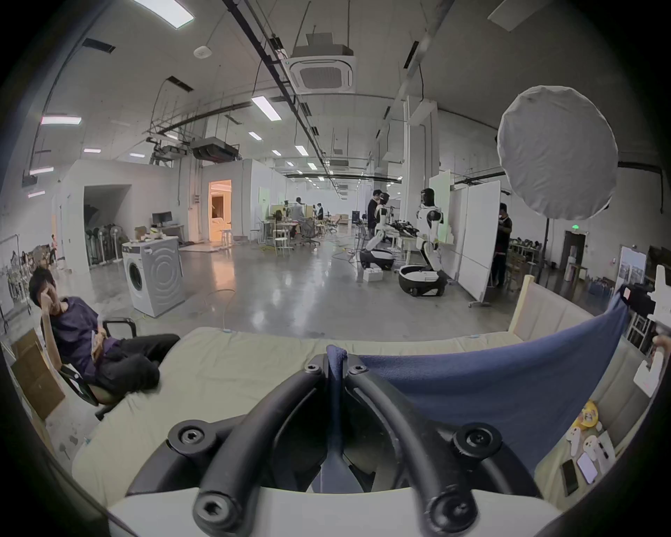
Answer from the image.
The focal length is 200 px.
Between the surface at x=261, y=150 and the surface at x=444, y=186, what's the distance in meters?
roughly 6.21 metres
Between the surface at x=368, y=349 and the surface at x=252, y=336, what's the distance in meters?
roughly 0.60 metres
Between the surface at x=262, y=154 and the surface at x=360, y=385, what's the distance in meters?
roughly 7.97 metres
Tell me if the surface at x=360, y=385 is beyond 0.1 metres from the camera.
Nope.
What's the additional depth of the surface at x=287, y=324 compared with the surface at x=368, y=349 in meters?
About 1.12 metres further away.
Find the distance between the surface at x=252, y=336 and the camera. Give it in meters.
About 0.95 metres from the camera.
